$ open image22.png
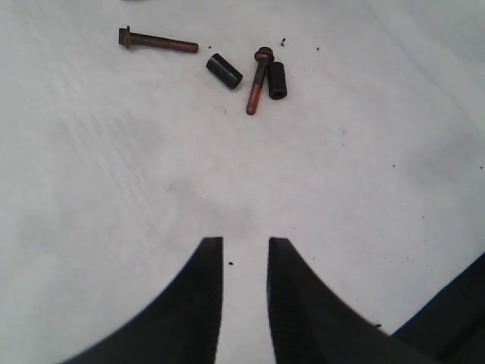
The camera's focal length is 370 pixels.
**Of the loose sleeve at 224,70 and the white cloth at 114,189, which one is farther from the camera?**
The loose sleeve sits farther back.

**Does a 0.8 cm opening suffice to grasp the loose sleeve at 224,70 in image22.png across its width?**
Nope

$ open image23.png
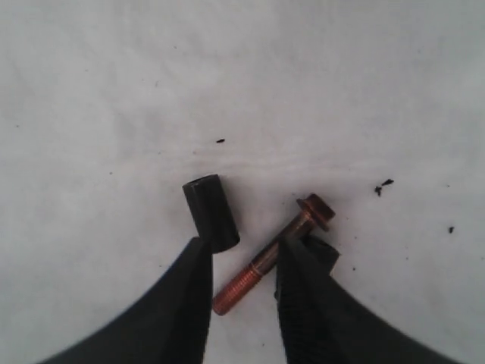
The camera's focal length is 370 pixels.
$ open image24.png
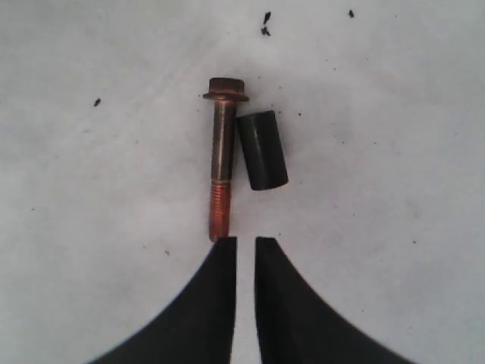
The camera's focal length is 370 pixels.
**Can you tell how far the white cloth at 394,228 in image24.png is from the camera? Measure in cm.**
Around 18.7 cm.

